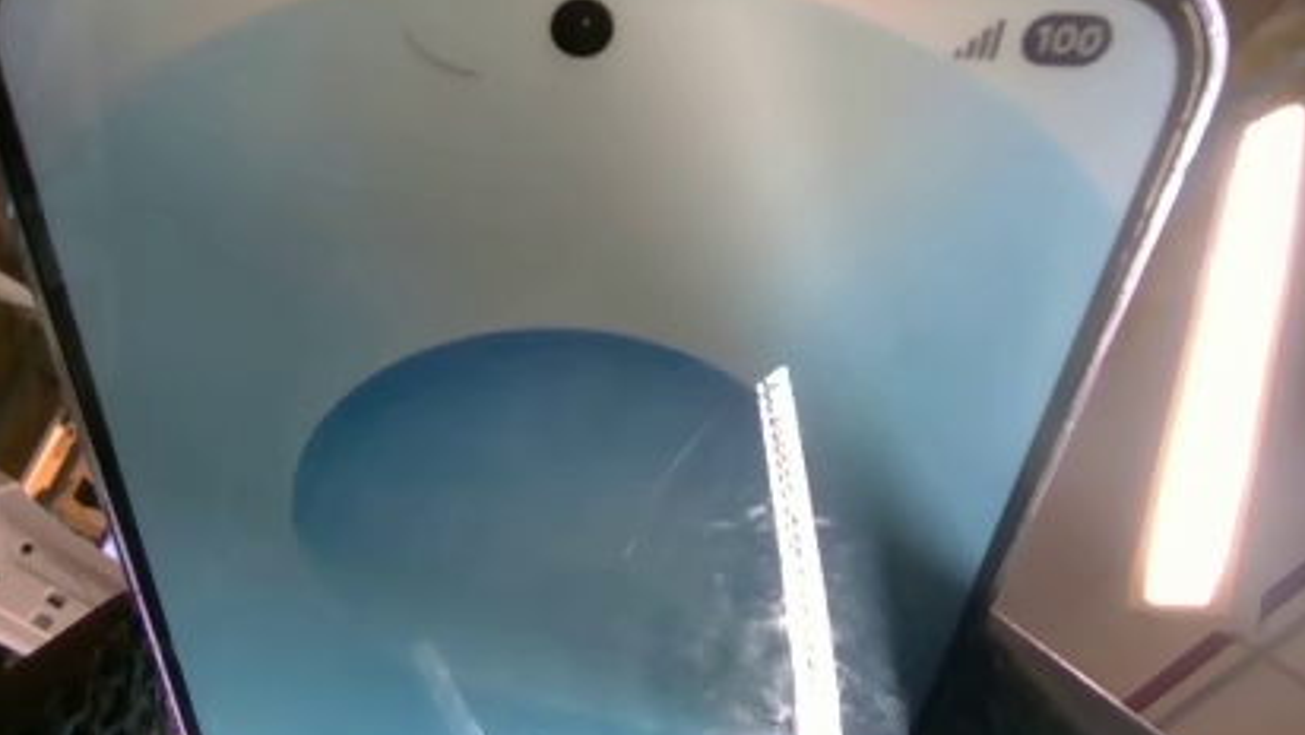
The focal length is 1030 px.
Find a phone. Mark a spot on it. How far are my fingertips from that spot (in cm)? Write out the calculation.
Where the fingertips would meet: at (542, 648), depth ~ 9.5 cm
Phone: at (584, 248), depth ~ 6.6 cm
Forward = object depth - fingertip depth = 6.6 - 9.5 = -2.9 cm
Right of the fingertips ~ 0.3 cm
Down from the fingertips ~ -3.6 cm
Distance = sqrt(forward**2 + right**2 + down**2) = sqrt((-2.9)**2 + 0.3**2 + (-3.6)**2) = 4.6 cm
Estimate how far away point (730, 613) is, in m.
0.08
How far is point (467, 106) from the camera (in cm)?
6.1
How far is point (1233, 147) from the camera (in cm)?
210.1
